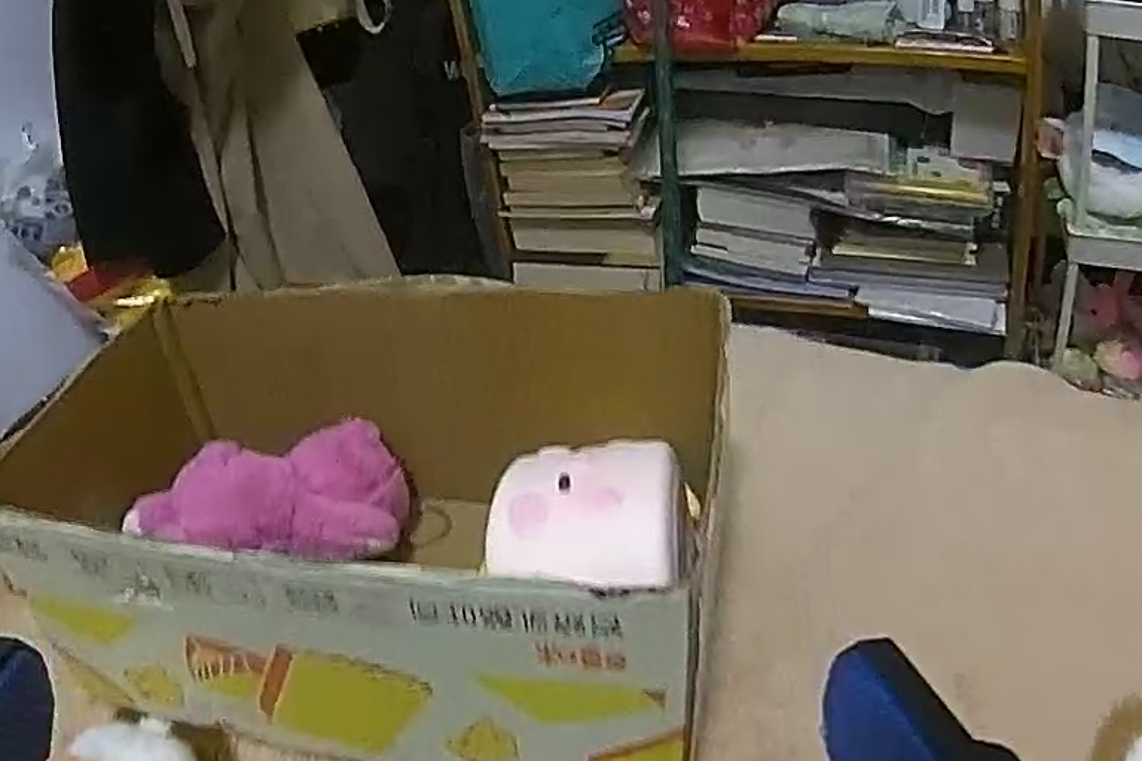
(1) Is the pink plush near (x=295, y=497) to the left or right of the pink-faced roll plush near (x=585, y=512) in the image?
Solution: left
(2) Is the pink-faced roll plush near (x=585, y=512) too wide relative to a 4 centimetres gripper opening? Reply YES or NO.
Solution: YES
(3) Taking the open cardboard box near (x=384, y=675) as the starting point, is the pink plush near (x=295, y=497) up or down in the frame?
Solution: up
